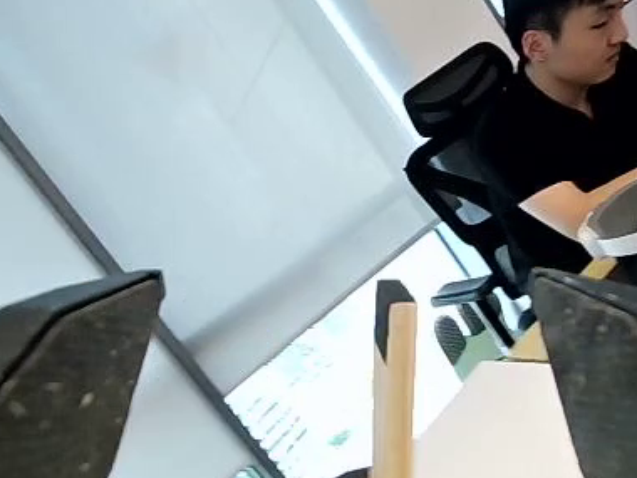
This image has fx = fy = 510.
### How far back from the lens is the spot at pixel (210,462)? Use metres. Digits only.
1.43

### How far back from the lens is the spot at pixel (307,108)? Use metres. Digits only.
1.74

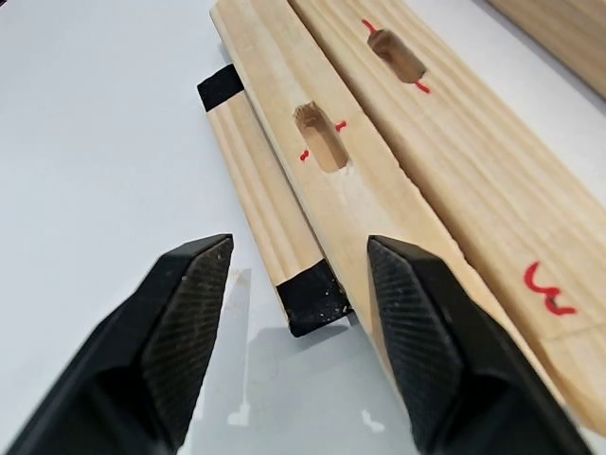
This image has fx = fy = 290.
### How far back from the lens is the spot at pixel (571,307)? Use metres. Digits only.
0.08

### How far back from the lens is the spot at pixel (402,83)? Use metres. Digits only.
0.12

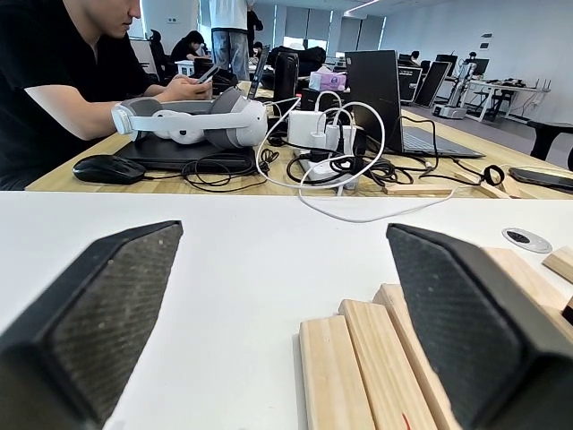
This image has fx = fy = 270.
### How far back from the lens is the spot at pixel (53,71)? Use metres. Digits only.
0.59

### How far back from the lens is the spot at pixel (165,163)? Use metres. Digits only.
0.48

